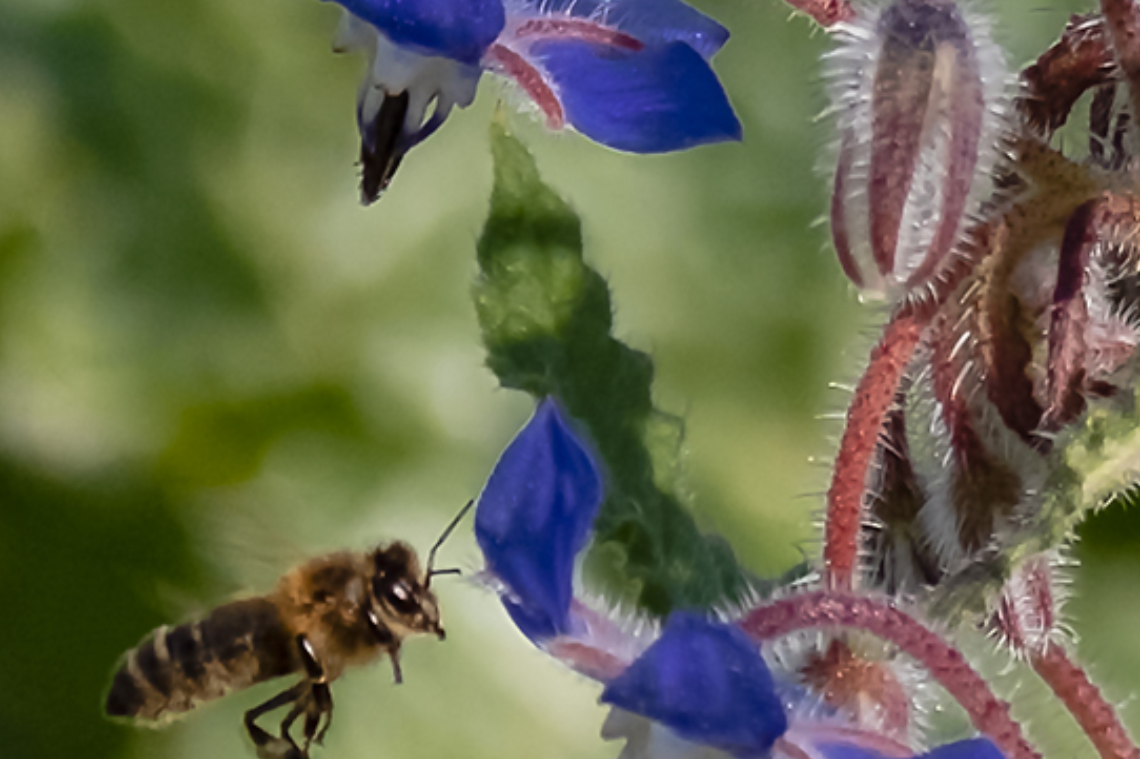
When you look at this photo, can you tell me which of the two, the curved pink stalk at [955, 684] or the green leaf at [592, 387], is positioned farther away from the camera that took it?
The green leaf
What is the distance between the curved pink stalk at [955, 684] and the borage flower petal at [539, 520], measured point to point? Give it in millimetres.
Around 16mm
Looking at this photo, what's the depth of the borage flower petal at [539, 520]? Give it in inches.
Around 3.7in
